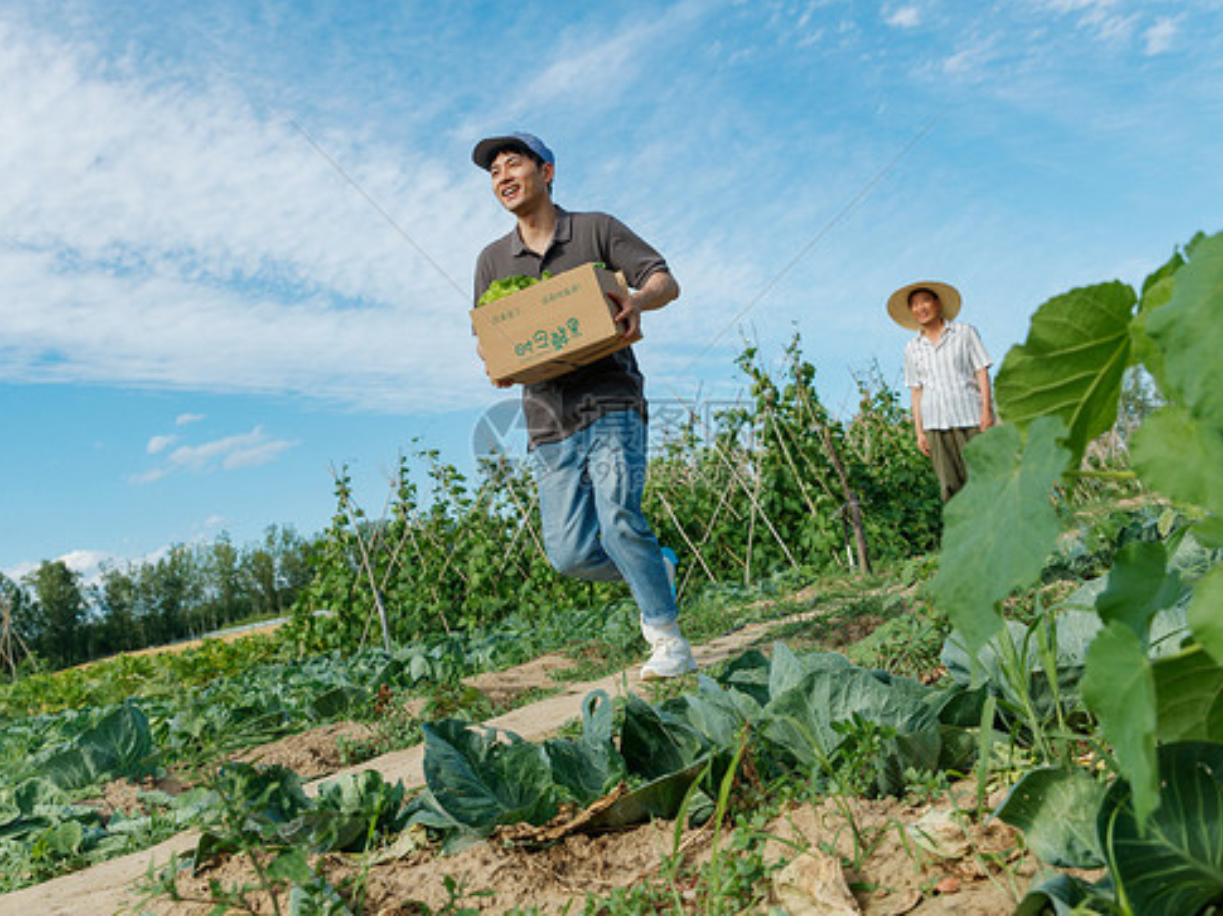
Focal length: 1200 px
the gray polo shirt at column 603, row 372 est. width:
60cm
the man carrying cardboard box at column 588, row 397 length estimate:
169cm
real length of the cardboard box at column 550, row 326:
45cm
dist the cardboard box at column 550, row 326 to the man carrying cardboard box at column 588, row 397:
26cm
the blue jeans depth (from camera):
357cm
